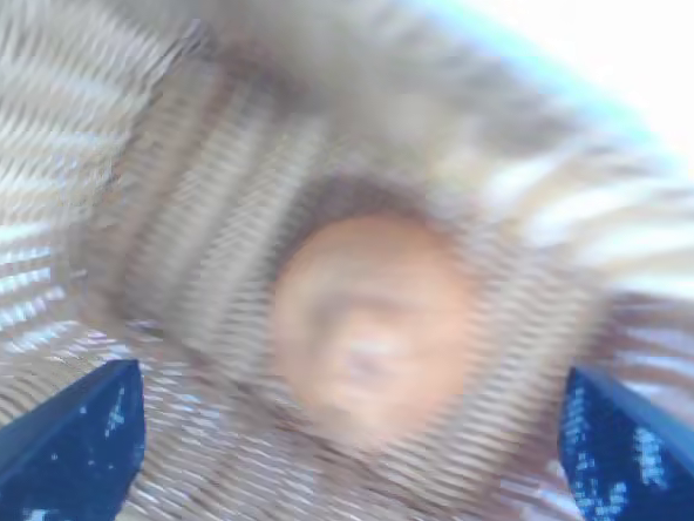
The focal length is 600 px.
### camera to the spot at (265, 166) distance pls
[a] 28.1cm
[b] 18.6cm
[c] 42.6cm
b

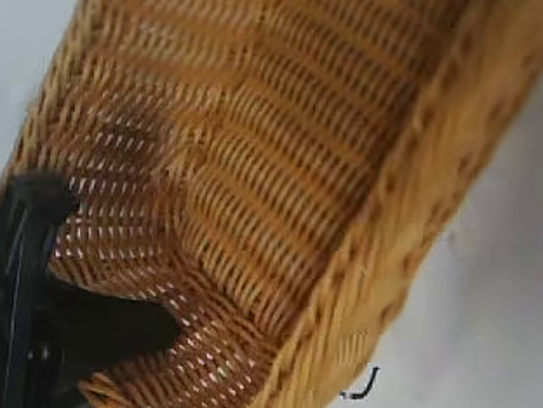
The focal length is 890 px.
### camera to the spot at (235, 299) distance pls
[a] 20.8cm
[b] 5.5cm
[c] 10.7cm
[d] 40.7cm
d

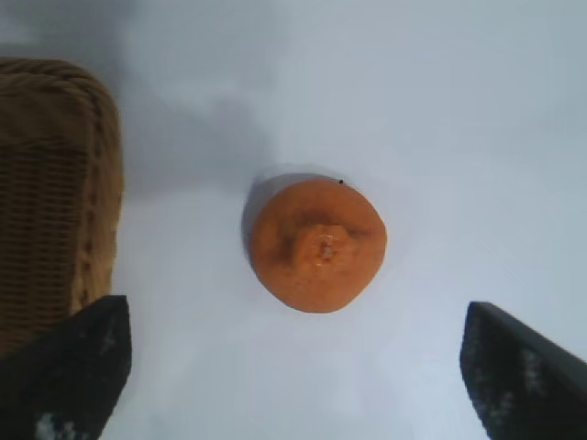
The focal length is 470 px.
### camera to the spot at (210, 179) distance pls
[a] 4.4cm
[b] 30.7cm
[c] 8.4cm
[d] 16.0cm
b

